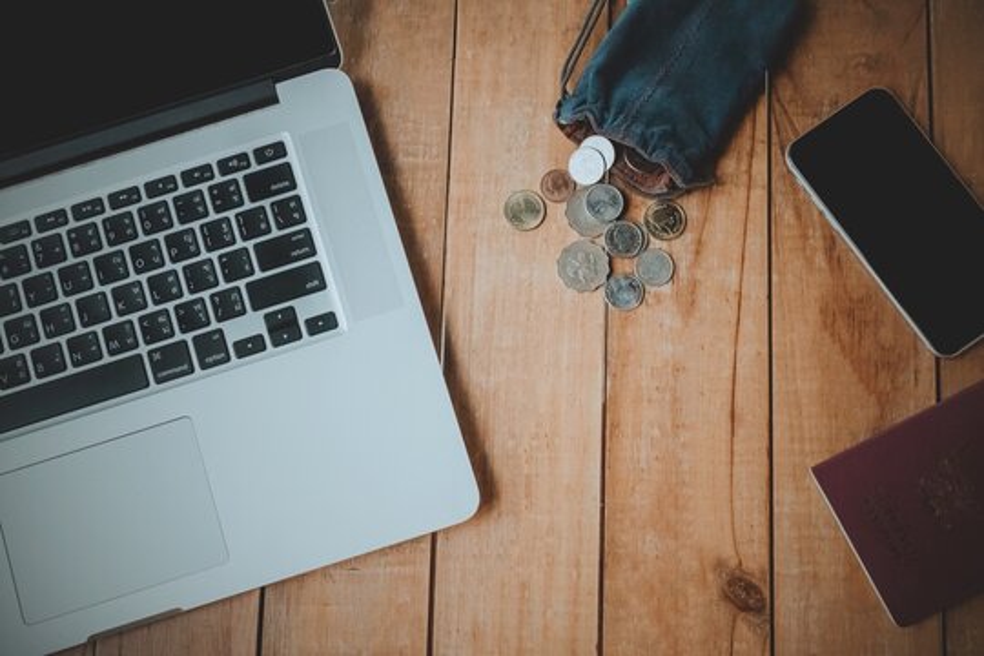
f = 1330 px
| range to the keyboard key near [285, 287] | 65.8 cm |
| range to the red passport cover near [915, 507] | 68.1 cm |
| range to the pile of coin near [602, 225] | 71.1 cm |
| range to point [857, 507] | 68.3 cm |
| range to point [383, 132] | 72.1 cm |
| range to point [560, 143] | 72.1 cm |
